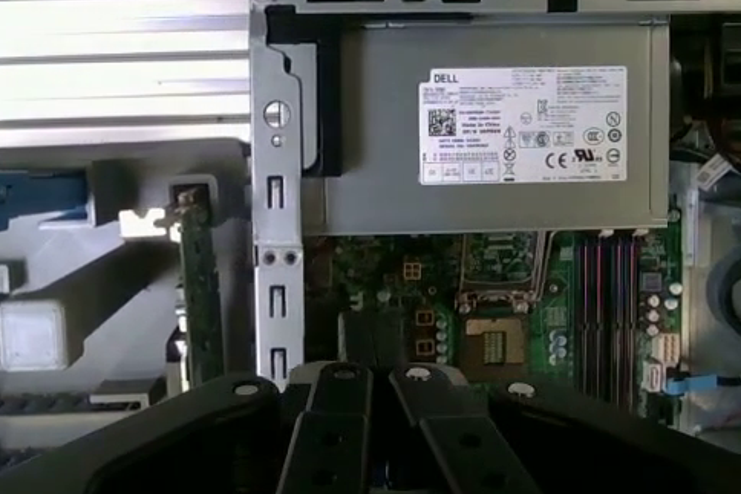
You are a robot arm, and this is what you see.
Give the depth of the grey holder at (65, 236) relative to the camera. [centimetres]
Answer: 37.0 centimetres
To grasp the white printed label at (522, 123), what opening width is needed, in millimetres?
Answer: 42 millimetres
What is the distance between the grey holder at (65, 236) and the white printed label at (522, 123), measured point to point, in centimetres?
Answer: 28.1 centimetres
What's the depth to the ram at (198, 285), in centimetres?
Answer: 31.5 centimetres
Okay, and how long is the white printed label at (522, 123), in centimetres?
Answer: 7.7 centimetres
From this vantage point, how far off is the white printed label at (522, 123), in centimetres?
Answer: 22.4 centimetres
